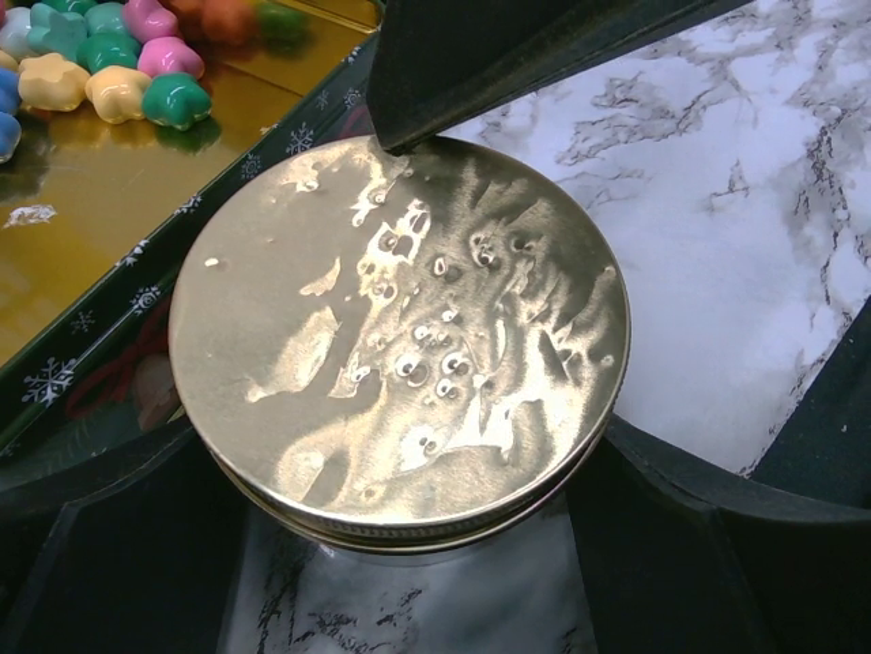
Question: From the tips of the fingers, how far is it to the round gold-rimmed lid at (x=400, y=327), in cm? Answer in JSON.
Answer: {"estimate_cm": 6.1}

